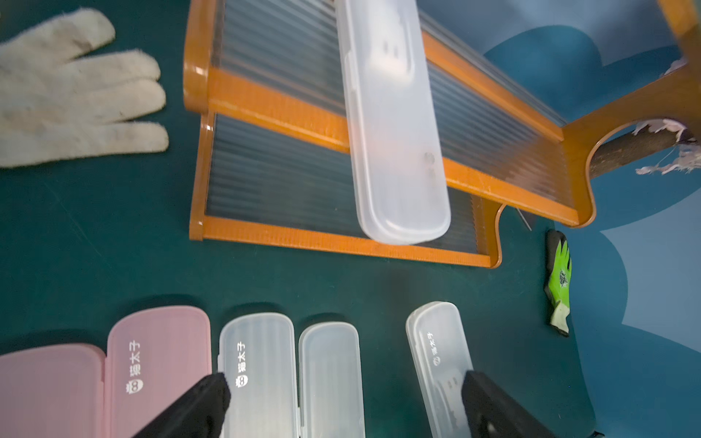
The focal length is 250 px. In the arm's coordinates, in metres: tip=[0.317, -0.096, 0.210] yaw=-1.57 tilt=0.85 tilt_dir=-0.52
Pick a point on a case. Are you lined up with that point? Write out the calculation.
Case: pixel (402, 204)
Spot straight below the gripper: (259, 332)
Offset right in the picture: about 0.053 m
Offset up in the picture: about 0.083 m
Picture right, in the arm's axes = (cos(yaw), sin(yaw)) = (cos(-1.57), sin(-1.57)) = (0.001, -1.000)
Picture up, in the arm's axes = (-sin(yaw), cos(yaw)) = (1.000, 0.001)
Move = offset right * picture right + offset up * picture up = 0.053 * (0.001, -1.000) + 0.083 * (1.000, 0.001) = (0.083, -0.053) m
New position = tip + move = (0.317, -0.096) + (0.083, -0.053) = (0.400, -0.149) m
Distance to move = sqrt(0.083^2 + (-0.053)^2) = 0.098 m
Lined up (within 0.02 m)? 0.098 >= 0.02, so no
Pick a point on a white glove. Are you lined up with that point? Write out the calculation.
White glove: pixel (66, 101)
Spot straight below the gripper: (259, 332)
Offset right in the picture: about -0.173 m
Offset up in the picture: about 0.188 m
Picture right, in the arm's axes = (cos(yaw), sin(yaw)) = (cos(-1.57), sin(-1.57)) = (0.001, -1.000)
Picture up, in the arm's axes = (-sin(yaw), cos(yaw)) = (1.000, 0.001)
Move = offset right * picture right + offset up * picture up = -0.173 * (0.001, -1.000) + 0.188 * (1.000, 0.001) = (0.188, 0.173) m
New position = tip + move = (0.317, -0.096) + (0.188, 0.173) = (0.505, 0.077) m
Distance to move = sqrt(0.188^2 + 0.173^2) = 0.255 m
Lined up (within 0.02 m)? 0.255 >= 0.02, so no
